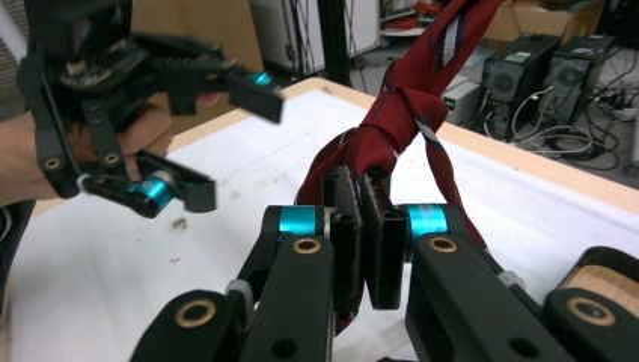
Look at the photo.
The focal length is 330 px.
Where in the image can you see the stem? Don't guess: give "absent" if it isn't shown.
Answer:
absent
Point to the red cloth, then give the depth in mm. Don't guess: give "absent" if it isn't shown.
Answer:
400,113, 133 millimeters
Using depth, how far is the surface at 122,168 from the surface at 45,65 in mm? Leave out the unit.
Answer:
74
